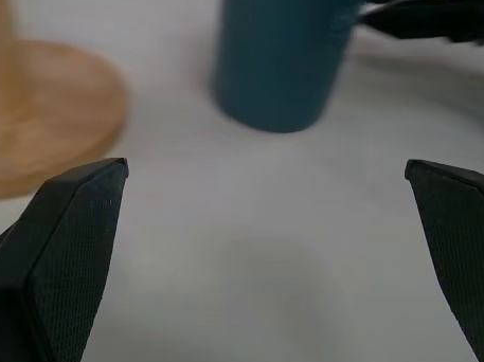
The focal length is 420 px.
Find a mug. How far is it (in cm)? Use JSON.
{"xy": [278, 35], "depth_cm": 20.2}
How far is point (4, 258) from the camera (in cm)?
6.1
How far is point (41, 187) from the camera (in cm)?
7.6
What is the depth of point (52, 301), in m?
0.06
